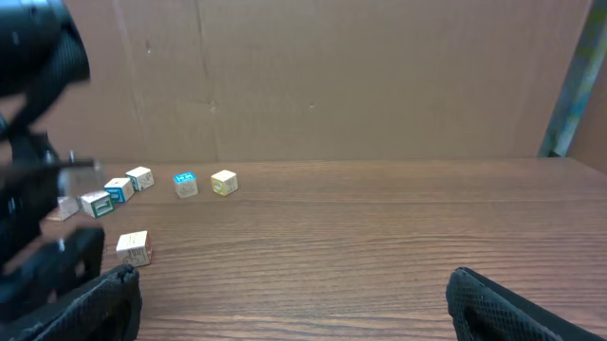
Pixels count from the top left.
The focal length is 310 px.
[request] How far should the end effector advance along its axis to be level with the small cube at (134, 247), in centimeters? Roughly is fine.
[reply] roughly 21 centimeters
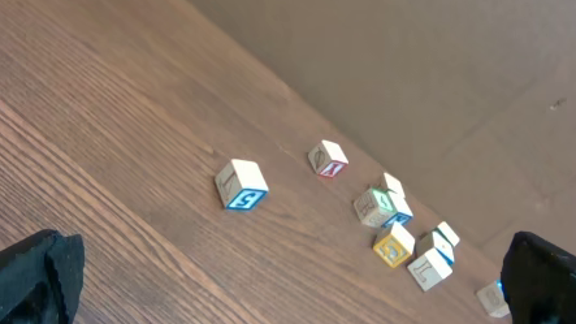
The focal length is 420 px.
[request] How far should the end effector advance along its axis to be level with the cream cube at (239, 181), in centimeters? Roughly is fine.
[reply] roughly 21 centimeters
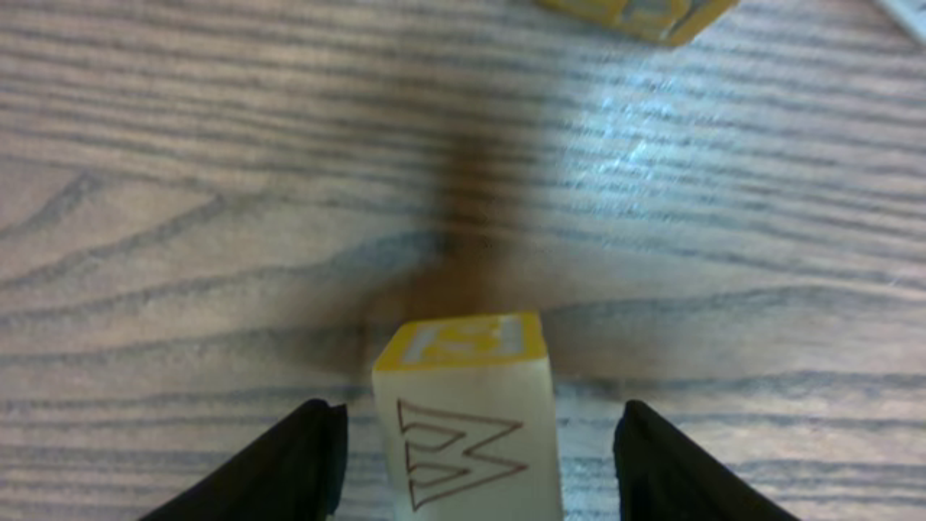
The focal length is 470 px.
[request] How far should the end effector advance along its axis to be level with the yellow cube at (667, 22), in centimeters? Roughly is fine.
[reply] roughly 2 centimeters
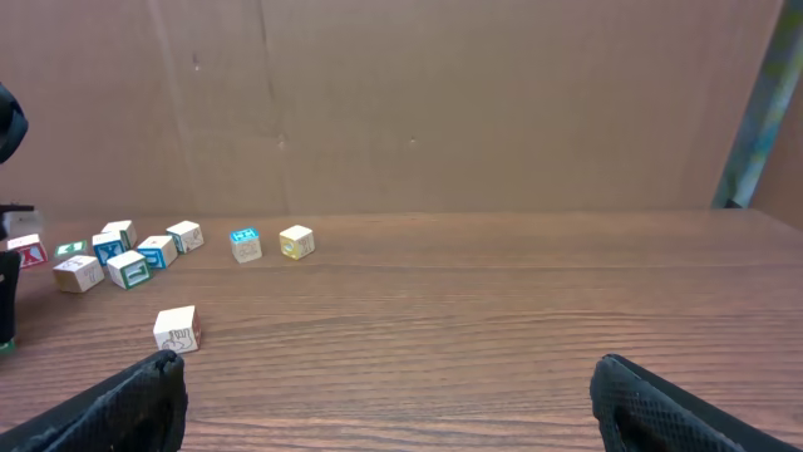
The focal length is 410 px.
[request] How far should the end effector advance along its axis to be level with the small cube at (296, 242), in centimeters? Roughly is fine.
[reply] roughly 37 centimeters
